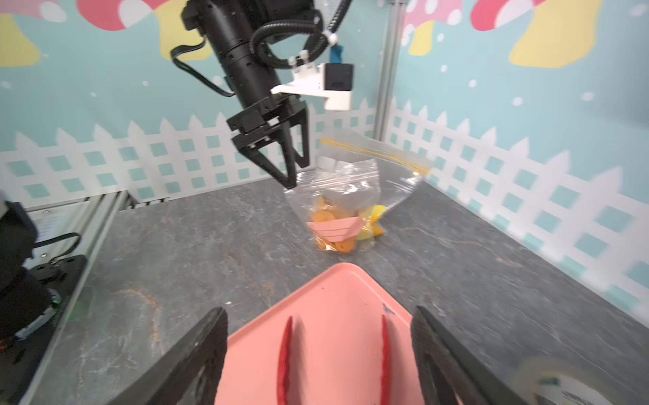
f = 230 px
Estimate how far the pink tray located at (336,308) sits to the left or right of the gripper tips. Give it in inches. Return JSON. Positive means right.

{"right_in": 0.9}

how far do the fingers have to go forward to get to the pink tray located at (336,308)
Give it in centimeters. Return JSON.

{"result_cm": 15.3}

